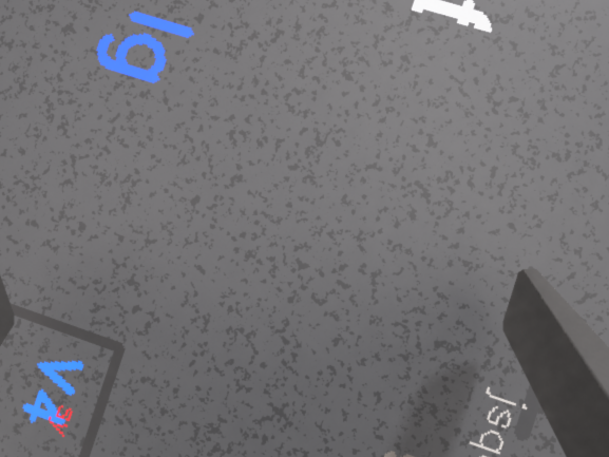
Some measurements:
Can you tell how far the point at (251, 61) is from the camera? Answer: 11.9 centimetres
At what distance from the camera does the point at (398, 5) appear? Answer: 11.9 centimetres
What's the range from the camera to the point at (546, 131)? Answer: 11.7 centimetres
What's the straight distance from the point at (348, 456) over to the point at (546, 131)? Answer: 8.2 centimetres
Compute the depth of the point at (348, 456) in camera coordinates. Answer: 11.4 centimetres
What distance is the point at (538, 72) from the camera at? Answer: 11.8 centimetres
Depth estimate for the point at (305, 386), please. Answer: 11.5 centimetres
